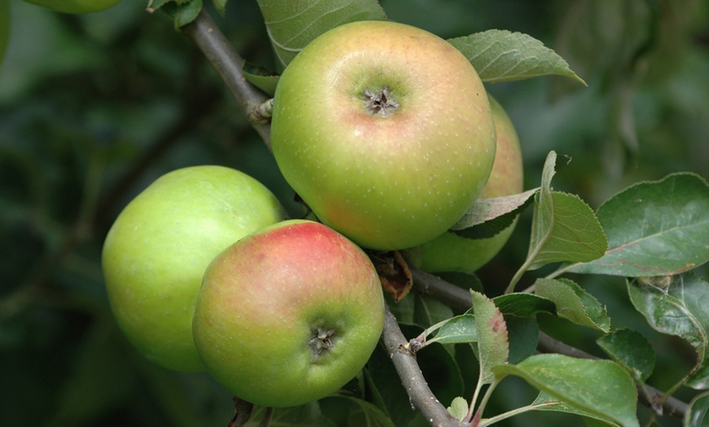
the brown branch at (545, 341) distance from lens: 42.6 centimeters.
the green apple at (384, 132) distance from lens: 35.8 centimeters.
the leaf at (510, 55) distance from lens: 40.1 centimeters.
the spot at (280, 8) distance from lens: 40.7 centimeters.
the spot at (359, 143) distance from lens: 35.7 centimeters.
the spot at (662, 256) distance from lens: 41.7 centimeters.
